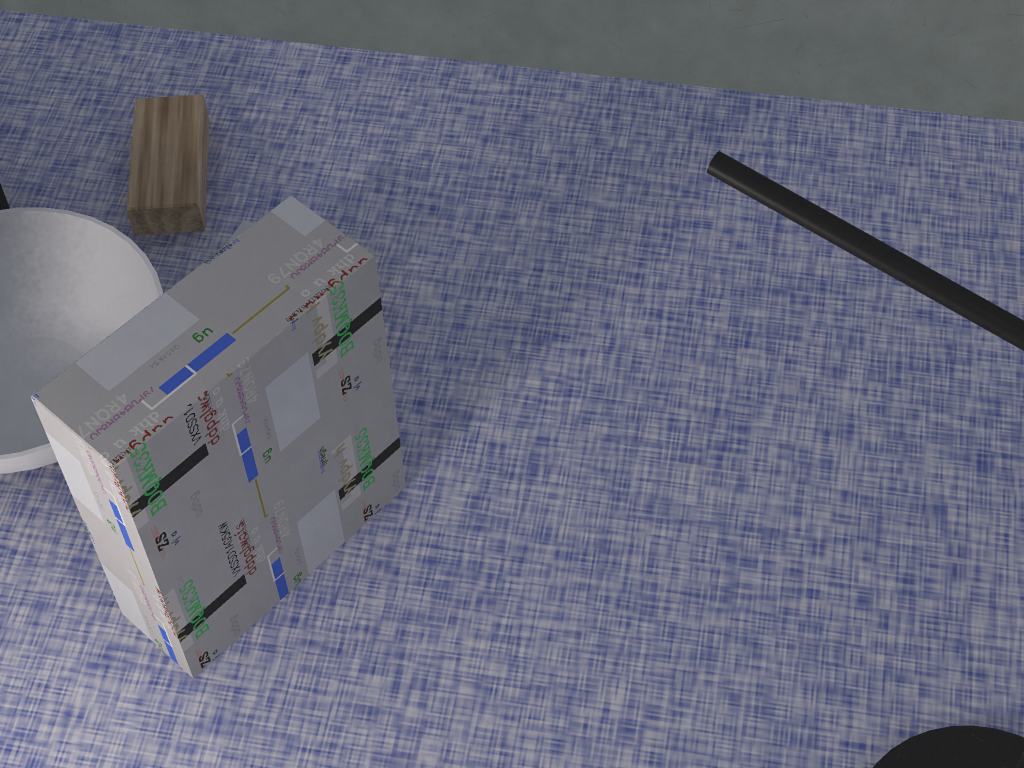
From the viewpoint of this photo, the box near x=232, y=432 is 85.1cm away.
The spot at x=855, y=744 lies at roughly 93.1cm from the camera.
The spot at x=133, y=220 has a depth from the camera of 113.6cm.
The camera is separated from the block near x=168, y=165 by 114.9cm.
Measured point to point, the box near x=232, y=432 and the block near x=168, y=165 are 35.2cm apart.
